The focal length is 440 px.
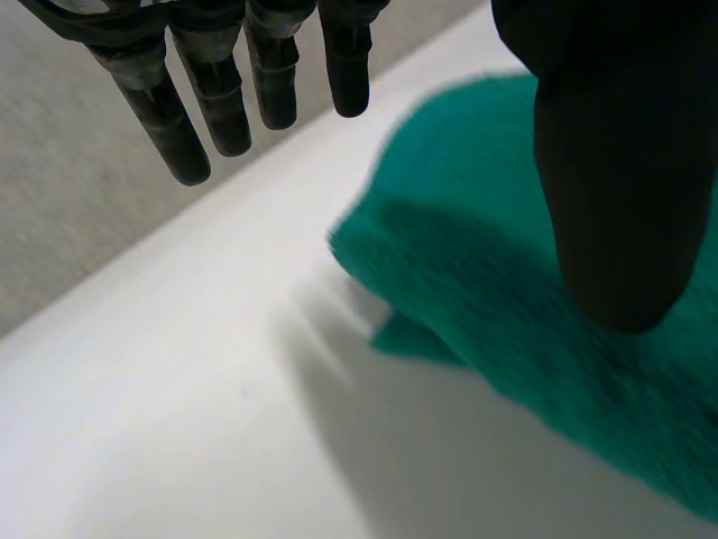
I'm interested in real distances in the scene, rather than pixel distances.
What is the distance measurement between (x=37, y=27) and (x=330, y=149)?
40.3cm

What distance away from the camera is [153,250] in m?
0.579

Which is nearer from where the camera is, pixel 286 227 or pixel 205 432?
pixel 205 432

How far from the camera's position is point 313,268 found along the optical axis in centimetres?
31.0

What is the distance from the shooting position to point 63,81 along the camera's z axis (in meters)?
0.572

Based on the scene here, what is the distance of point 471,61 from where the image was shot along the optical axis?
50.7cm

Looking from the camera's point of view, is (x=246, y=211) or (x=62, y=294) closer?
(x=246, y=211)

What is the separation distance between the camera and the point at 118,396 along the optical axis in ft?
0.998

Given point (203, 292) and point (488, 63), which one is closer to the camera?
point (203, 292)

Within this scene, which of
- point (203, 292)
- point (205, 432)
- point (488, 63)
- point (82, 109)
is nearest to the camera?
point (205, 432)

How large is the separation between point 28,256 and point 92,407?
43.3cm

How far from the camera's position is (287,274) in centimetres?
32.3

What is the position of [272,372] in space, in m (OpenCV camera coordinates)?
(-0.049, 0.055, 0.247)

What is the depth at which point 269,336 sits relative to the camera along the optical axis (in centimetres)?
27.3

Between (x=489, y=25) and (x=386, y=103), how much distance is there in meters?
0.209

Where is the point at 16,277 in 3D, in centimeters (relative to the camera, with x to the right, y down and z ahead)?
(-49.1, 0.7, 62.4)

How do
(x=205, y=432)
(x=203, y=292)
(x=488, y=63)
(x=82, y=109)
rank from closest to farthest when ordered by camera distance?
(x=205, y=432), (x=203, y=292), (x=488, y=63), (x=82, y=109)

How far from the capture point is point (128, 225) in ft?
2.167

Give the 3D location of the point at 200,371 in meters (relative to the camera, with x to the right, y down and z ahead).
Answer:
(-0.102, 0.062, 0.280)

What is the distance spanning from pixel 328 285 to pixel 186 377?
108mm

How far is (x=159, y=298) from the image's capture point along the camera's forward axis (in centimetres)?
41.3

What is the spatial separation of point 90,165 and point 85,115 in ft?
0.222

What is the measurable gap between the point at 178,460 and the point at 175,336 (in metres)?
0.125
